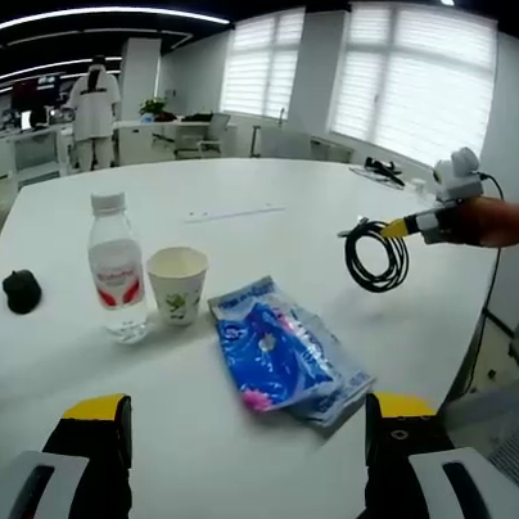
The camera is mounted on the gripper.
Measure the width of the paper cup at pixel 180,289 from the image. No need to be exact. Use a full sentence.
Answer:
The paper cup at pixel 180,289 measures 6 centimeters across.
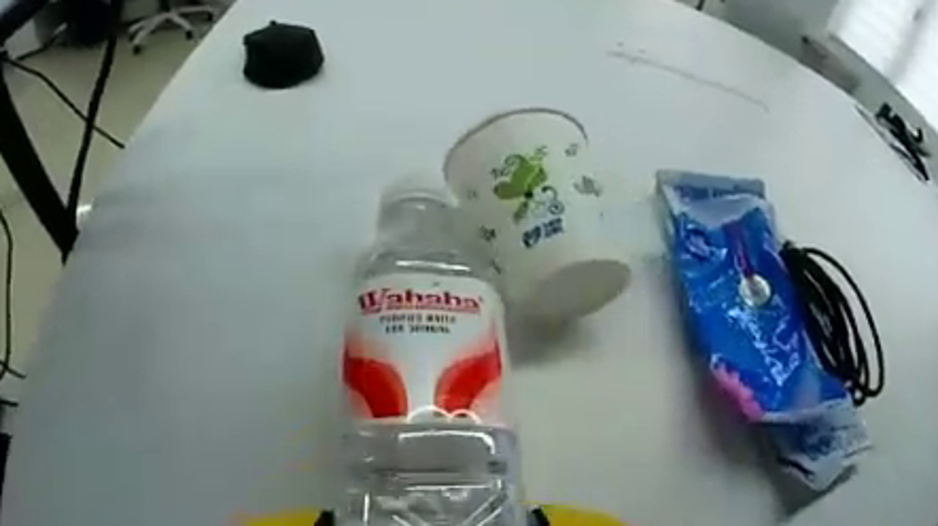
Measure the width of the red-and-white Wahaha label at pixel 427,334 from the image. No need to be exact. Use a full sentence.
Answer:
The red-and-white Wahaha label at pixel 427,334 measures 5 centimeters across.
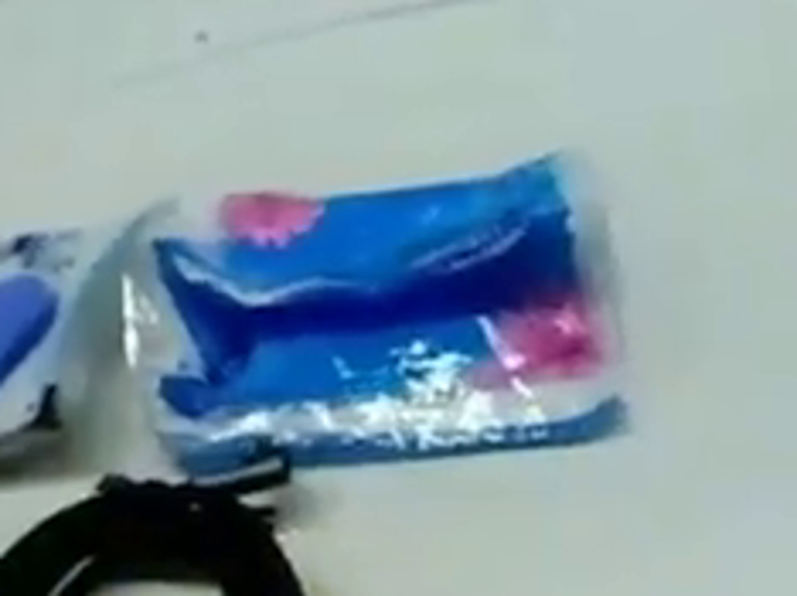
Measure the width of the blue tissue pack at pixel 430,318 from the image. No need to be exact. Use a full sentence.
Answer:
The blue tissue pack at pixel 430,318 measures 14 centimeters across.
